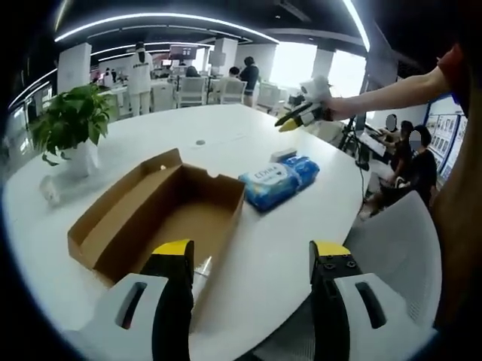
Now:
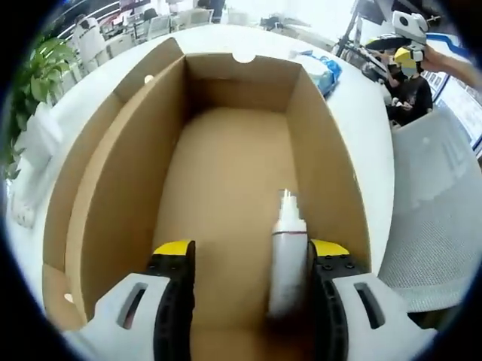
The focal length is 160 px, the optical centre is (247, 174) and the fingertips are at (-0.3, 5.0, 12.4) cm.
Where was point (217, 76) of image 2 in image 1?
[198, 181]
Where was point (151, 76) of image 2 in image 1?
[165, 167]
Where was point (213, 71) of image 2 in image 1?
[196, 177]
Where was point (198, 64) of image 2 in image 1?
[188, 171]
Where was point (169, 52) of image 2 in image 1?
[175, 158]
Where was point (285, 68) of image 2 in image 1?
[235, 185]
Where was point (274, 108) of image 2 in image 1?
[228, 207]
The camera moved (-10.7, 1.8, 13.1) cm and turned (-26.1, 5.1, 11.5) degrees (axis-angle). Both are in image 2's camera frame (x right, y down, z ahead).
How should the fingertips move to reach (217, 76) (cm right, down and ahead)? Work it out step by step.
Same point in image 1: (198, 181)
Lens distortion: too large to triangulate
Depth by eye ≈ 17.6 cm
Right of the camera ≈ -3.9 cm
Down from the camera ≈ -12.7 cm
Offset = (right, down, depth) − fingertips = (-3.9, -12.7, 17.6) − (-0.3, 5.0, 12.4) = (-3.6, -17.7, 5.2) cm
Would the fingertips close on that exact spot? no
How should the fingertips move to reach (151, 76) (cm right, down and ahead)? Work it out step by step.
Same point in image 1: (165, 167)
Lens distortion: too large to triangulate
Depth by eye ≈ 17.0 cm
Right of the camera ≈ -14.1 cm
Down from the camera ≈ -14.4 cm
Offset = (right, down, depth) − fingertips = (-14.1, -14.4, 17.0) − (-0.3, 5.0, 12.4) = (-13.8, -19.4, 4.6) cm
Would the fingertips close on that exact spot? no
